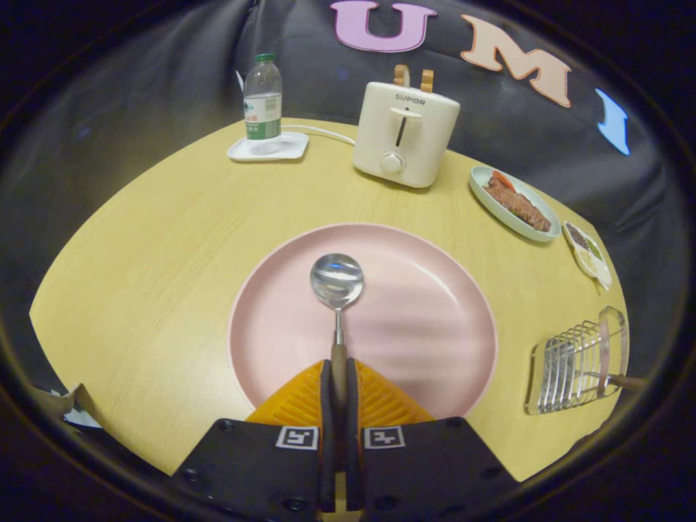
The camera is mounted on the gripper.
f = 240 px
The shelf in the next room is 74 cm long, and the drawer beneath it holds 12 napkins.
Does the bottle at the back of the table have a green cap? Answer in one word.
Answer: Yes
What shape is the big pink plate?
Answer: Round
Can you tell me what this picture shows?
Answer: A gripper holds a metal spoon over a pink plate on a light wooden table, with a toaster, some food and a wire rack nearby.
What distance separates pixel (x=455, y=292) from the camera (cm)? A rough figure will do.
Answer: 21 cm
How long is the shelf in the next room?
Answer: 74 cm
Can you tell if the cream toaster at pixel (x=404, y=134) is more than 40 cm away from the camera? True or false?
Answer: false
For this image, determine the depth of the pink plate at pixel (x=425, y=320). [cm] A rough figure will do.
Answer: 20 cm
